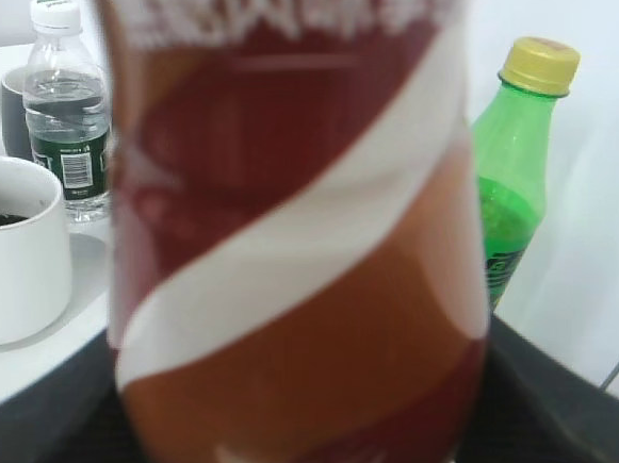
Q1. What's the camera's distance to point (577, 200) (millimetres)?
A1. 318

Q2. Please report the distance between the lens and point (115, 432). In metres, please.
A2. 0.085

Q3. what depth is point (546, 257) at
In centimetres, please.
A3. 34.9

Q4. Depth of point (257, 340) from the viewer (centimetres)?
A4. 6.3

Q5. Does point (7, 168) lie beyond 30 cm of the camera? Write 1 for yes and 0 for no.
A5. 1

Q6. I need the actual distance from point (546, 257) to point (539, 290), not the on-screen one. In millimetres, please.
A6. 27

